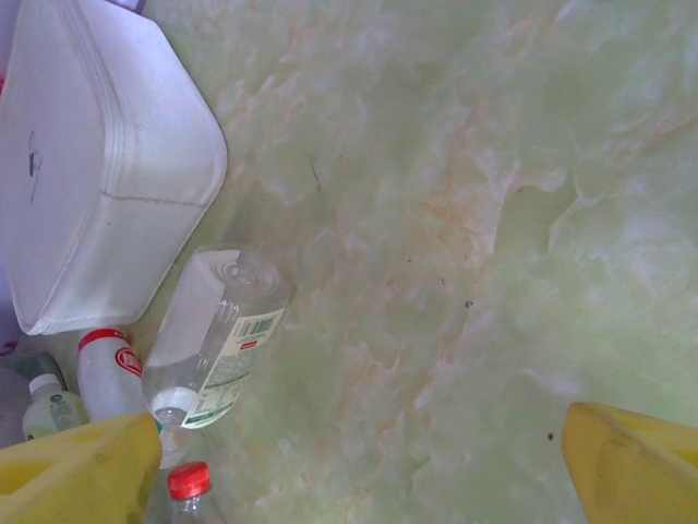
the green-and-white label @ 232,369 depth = 28.3 cm
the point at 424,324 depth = 23.6 cm
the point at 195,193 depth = 33.4 cm
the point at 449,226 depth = 22.6 cm
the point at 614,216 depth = 18.0 cm
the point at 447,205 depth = 22.7 cm
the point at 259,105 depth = 31.8 cm
